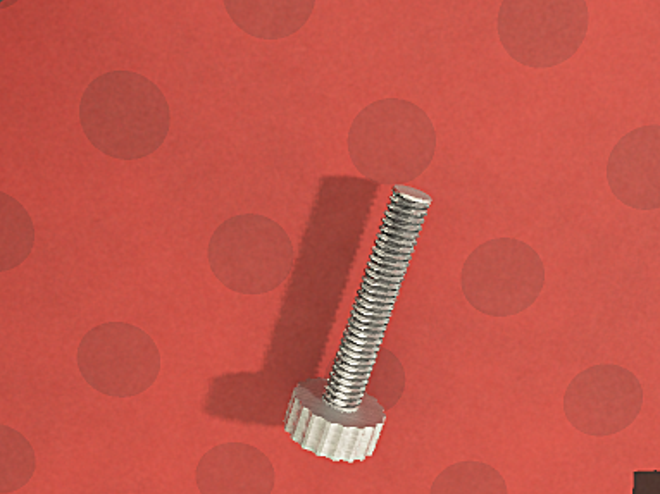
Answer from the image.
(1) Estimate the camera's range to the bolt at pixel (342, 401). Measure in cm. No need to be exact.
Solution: Around 23 centimetres.
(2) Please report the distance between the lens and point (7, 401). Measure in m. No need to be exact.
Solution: Around 0.25 metres.
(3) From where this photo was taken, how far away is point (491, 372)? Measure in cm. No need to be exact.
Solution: Around 24 centimetres.
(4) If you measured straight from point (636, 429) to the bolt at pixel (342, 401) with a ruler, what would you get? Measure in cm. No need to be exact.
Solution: Around 8 centimetres.
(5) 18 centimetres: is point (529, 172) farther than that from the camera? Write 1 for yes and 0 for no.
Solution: 1
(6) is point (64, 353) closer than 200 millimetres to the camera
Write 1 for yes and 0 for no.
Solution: 0
